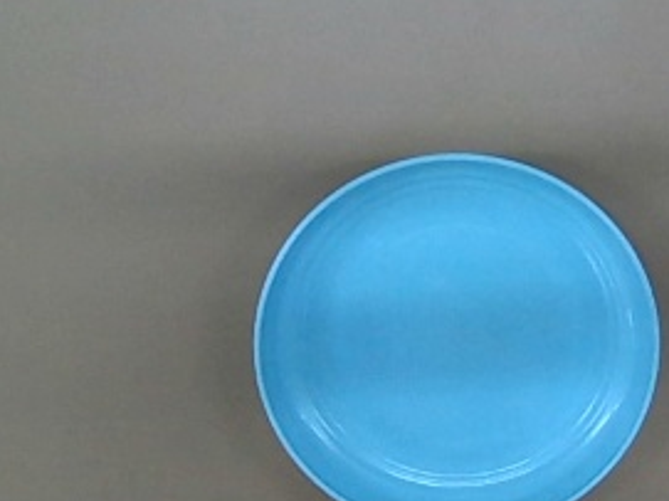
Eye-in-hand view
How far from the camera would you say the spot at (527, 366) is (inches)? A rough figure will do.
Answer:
19
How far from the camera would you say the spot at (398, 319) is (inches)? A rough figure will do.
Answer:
19
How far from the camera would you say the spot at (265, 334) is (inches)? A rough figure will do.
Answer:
19
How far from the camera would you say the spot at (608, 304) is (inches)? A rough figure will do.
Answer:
18
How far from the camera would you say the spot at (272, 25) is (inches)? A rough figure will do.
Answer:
18
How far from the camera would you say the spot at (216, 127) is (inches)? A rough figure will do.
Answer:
19
